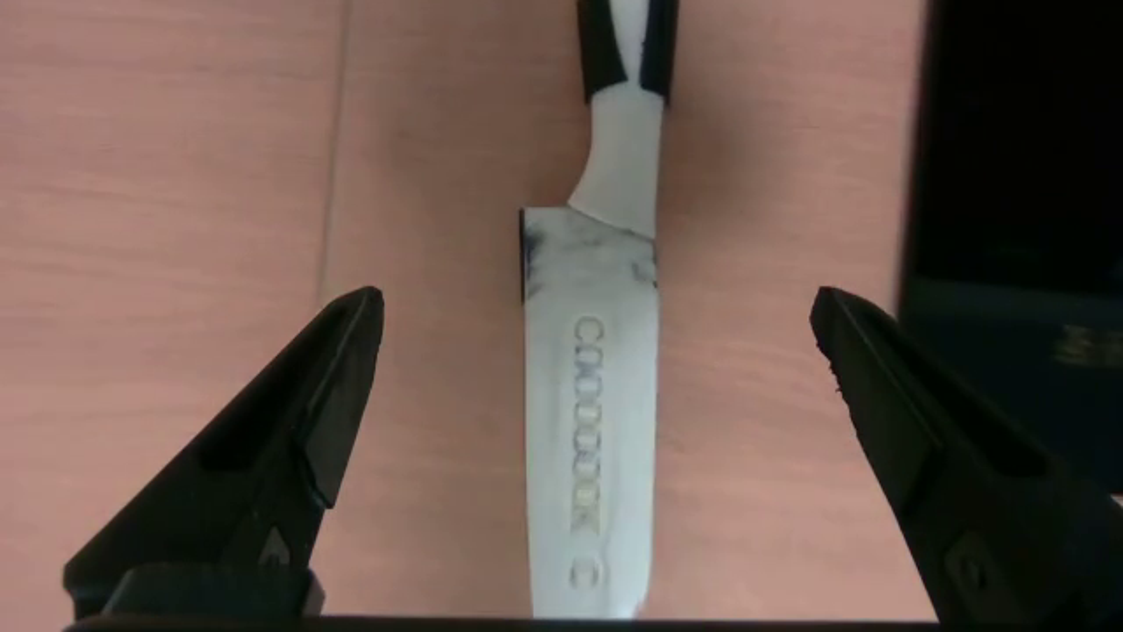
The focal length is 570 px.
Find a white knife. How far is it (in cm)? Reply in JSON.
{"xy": [590, 290], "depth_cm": 19.6}
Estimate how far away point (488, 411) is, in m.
0.210
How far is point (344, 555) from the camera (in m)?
0.209
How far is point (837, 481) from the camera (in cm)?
21.0
